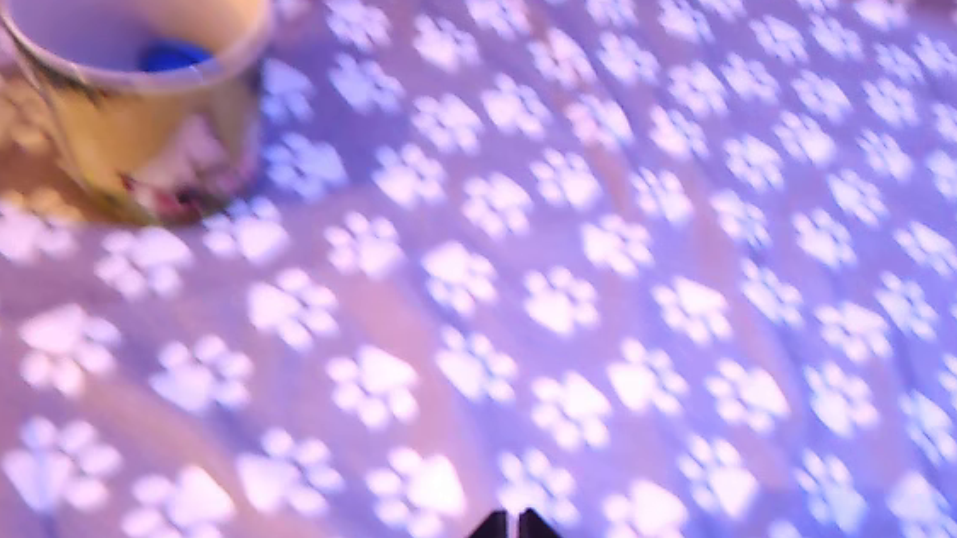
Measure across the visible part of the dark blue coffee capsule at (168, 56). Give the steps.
Actual span ≈ 2.7 cm
Endpoints: (142, 56), (210, 56)
Span in the image = 210 - 142 = 68 px
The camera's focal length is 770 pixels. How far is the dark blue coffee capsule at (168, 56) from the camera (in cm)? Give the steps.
Depth = focal length * actual span / span in the image = 770 * 2.7 / 68 = 30.6 cm
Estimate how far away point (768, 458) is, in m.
0.30
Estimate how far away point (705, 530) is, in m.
0.28
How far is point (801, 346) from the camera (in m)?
0.33
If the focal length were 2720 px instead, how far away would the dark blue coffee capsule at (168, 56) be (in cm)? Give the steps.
Depth = focal length * actual span / span in the image = 2720 * 2.7 / 68 = 108.0 cm
